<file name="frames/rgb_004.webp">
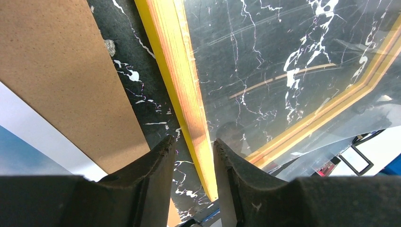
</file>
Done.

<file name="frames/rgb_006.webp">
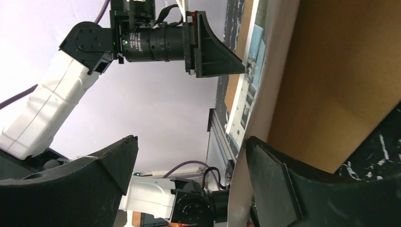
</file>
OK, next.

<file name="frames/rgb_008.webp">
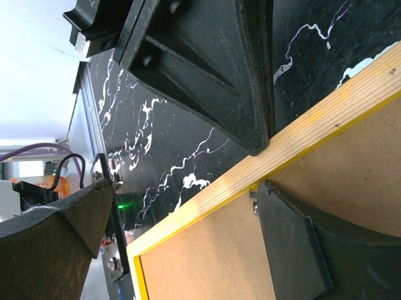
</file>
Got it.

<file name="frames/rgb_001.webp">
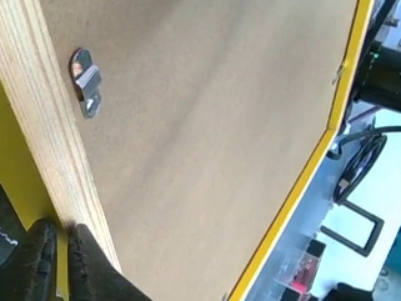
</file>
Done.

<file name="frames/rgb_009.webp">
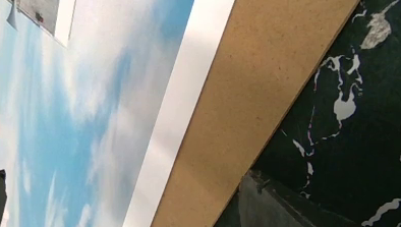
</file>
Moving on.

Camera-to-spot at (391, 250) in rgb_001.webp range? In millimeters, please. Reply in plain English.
It's about 2830 mm away.
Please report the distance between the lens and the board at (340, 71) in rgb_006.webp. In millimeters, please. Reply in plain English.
Maybe 173 mm.
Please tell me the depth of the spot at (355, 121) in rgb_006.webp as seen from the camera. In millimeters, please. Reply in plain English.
It's roughly 162 mm from the lens.
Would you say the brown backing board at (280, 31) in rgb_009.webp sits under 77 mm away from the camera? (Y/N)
N.
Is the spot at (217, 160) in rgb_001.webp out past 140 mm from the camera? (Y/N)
Y.
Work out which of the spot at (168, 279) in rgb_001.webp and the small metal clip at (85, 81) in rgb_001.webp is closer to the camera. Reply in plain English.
The small metal clip at (85, 81) in rgb_001.webp is the nearer one.
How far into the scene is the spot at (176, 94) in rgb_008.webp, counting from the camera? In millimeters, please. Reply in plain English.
Roughly 136 mm.
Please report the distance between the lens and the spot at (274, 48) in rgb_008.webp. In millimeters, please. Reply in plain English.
Roughly 160 mm.
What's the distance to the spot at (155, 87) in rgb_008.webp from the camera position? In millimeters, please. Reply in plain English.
The camera is 132 mm from the spot at (155, 87) in rgb_008.webp.
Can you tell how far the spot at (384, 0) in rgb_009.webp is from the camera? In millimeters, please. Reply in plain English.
Its depth is about 116 mm.
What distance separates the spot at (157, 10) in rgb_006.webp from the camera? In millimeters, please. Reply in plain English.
Estimated at 453 mm.
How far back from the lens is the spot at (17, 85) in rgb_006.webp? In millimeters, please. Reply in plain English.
I'd estimate 513 mm.
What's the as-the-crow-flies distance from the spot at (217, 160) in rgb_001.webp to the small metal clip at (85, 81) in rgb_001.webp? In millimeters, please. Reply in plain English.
146 mm or so.
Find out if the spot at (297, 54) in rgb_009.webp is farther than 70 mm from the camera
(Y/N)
Y.
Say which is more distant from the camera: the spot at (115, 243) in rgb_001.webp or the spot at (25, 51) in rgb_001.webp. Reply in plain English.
The spot at (115, 243) in rgb_001.webp is farther.
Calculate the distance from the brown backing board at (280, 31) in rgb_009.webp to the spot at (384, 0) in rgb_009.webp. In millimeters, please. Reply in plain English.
Around 28 mm, point to point.
